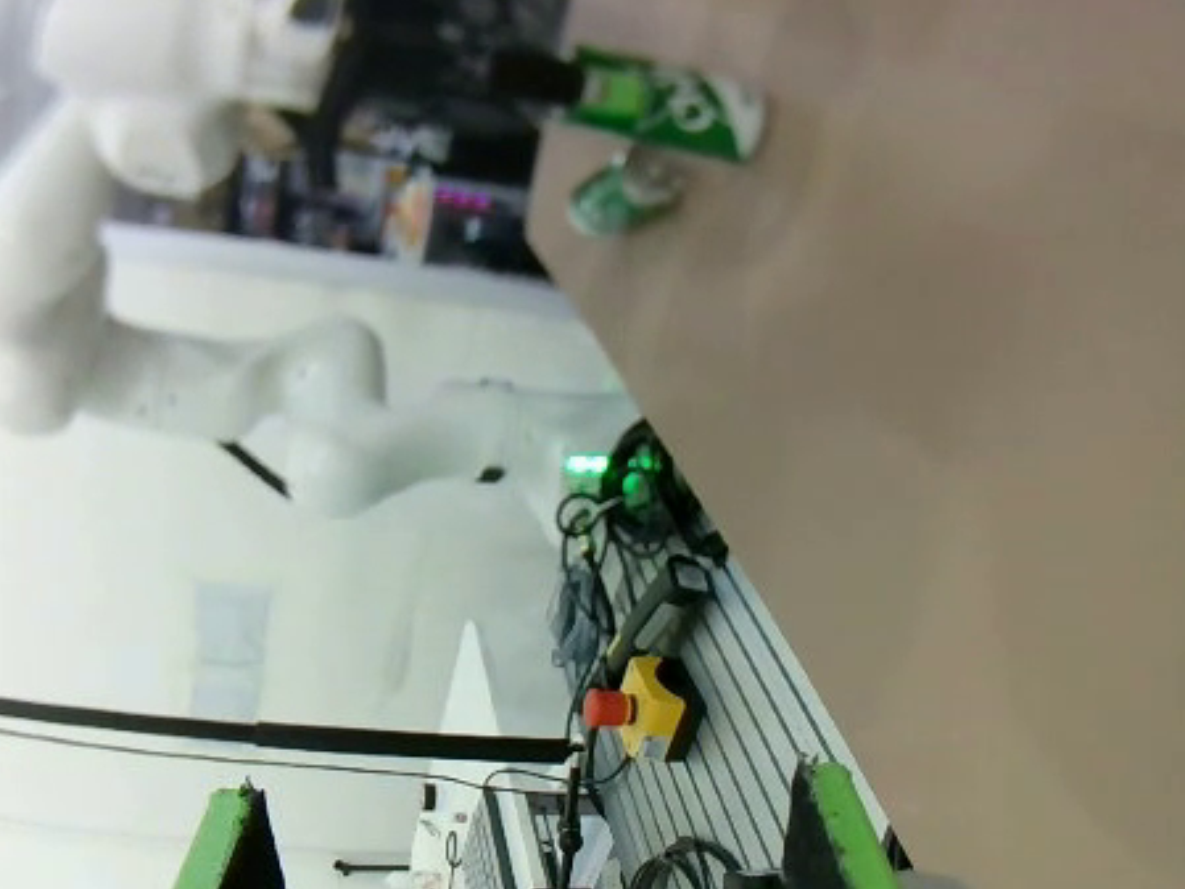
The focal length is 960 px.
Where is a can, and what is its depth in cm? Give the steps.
Position in the image: (634, 188)
Edges: (602, 166), (643, 224)
Size in pixels = sqrt((643 - 602)^2 + (224 - 166)^2) = 71 px
True size: about 5.8 cm
Depth = focal length * true size / size in pixels = 960 * 5.8 / 71 = 78.4 cm
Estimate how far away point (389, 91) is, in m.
0.494
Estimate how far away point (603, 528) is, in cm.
113.1
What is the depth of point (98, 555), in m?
2.020
